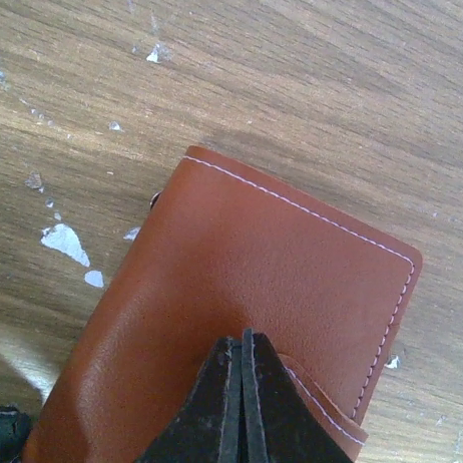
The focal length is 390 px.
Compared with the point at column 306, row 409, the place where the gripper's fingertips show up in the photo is higher.
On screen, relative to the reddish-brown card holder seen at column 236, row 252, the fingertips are lower.
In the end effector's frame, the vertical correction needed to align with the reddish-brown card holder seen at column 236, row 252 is 2.4 cm up.
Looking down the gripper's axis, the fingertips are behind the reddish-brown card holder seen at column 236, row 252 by 1.1 cm.
